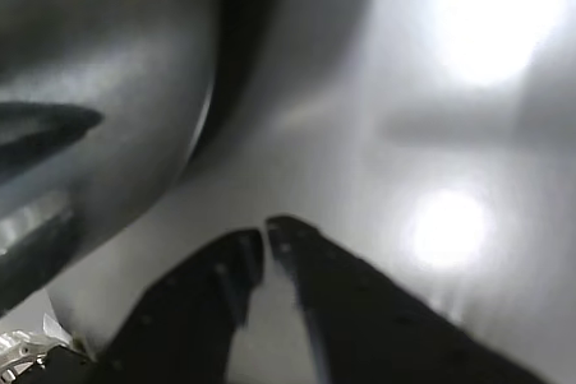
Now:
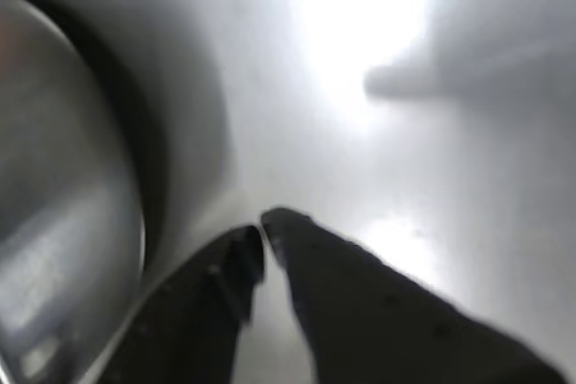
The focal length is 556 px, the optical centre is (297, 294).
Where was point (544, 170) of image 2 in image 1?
out of view
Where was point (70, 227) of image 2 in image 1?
[101, 61]
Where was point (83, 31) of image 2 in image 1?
out of view
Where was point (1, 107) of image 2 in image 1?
out of view
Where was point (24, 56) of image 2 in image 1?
out of view
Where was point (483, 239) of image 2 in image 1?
out of view
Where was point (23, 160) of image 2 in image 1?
out of view
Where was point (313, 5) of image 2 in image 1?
out of view
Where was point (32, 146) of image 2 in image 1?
out of view
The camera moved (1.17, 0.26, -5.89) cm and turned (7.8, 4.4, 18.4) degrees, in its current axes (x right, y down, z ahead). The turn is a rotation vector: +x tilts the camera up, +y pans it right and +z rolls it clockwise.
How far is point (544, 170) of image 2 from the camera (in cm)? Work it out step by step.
Match in image 1: out of view, so can't triangulate
Depth ≈ 14.9 cm
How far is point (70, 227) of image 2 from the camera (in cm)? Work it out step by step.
Match in image 1: (101, 61)
Lens distortion: too large to triangulate
Depth ≈ 15.8 cm
